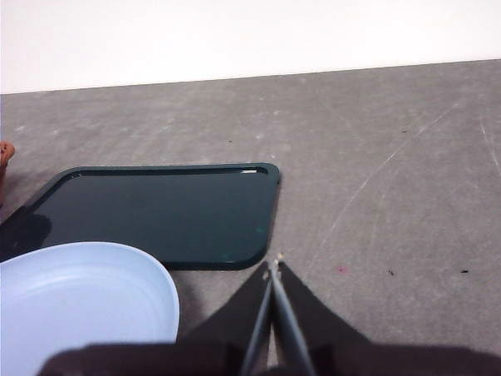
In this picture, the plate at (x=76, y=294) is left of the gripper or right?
Confirmed: left.
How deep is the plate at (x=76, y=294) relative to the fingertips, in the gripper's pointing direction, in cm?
14.9 centimeters more.
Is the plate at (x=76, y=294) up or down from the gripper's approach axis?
Move the gripper down.
